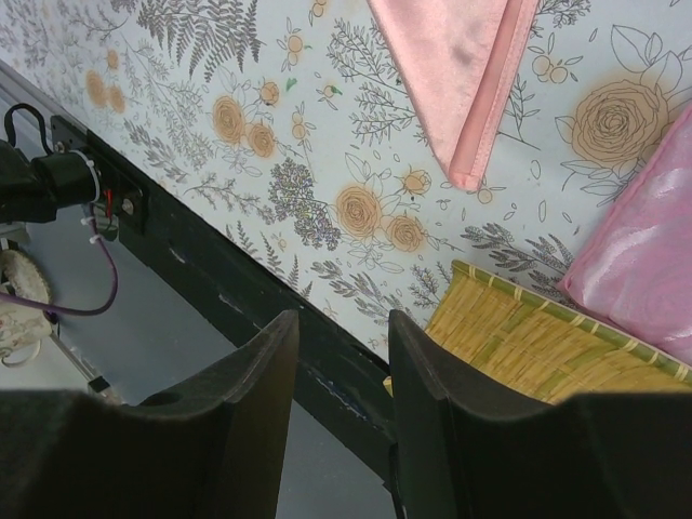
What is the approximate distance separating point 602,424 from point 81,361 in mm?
1007

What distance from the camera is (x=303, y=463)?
501mm

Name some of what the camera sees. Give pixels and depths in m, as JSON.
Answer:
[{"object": "bamboo mat", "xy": [540, 335], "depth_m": 0.254}, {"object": "napkin", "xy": [465, 65], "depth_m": 0.240}, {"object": "pink placemat", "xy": [649, 239], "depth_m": 0.201}]

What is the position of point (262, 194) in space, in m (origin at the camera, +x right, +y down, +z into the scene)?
(-0.075, -0.062, 0.376)

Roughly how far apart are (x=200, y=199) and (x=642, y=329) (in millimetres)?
382

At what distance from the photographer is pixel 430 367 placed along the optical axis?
9.2cm

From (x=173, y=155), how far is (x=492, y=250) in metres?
0.328

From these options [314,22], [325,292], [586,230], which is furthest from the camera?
[325,292]

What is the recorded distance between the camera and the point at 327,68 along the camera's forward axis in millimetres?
295

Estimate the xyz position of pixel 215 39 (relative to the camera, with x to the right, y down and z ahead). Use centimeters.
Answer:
(-10.7, -18.4, 34.4)

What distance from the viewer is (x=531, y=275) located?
0.265 m

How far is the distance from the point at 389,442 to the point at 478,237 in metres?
0.225

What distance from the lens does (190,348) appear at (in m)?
0.558

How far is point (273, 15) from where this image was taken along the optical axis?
30.5 centimetres

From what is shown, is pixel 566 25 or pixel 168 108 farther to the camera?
pixel 168 108

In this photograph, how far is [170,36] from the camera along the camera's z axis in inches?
14.68

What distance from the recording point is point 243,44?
33.0 cm

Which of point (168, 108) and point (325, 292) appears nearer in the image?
point (325, 292)
